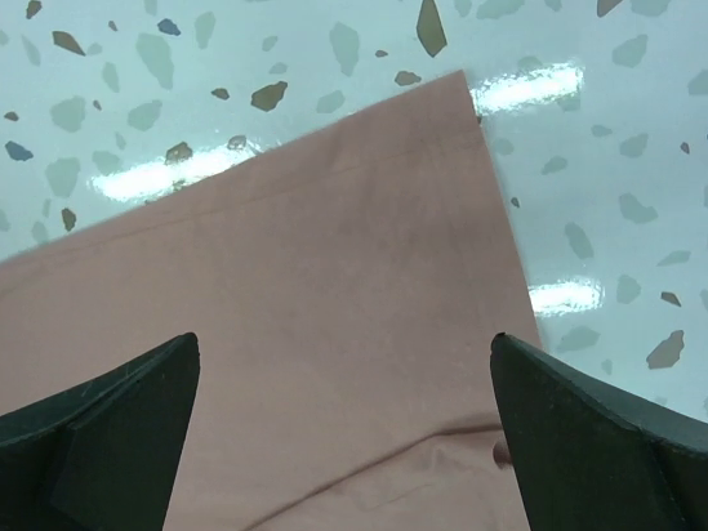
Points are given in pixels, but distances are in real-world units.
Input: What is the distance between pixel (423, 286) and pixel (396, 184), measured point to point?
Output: About 52 mm
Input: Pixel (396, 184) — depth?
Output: About 241 mm
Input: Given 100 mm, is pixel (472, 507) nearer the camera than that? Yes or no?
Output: No
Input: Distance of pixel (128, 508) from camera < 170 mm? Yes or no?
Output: Yes
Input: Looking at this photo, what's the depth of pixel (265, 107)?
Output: About 241 mm
